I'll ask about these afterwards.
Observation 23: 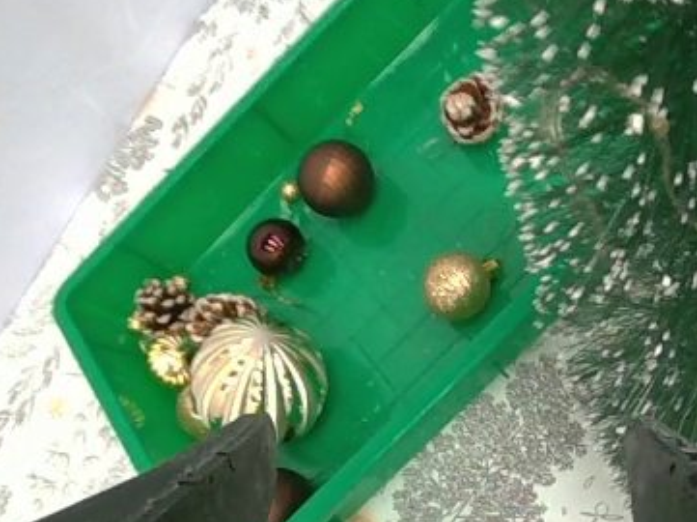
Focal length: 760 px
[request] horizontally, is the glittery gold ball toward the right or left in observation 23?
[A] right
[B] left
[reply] A
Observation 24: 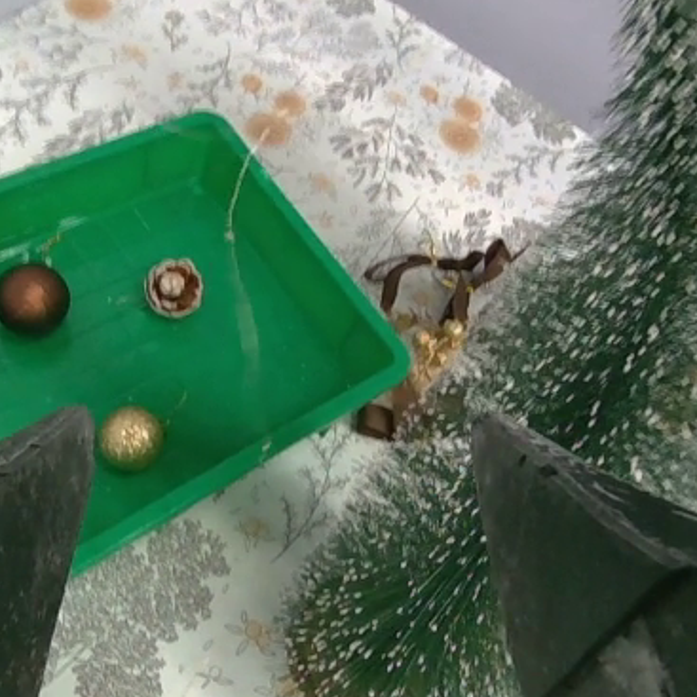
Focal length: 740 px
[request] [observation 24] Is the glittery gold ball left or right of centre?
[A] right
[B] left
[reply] B
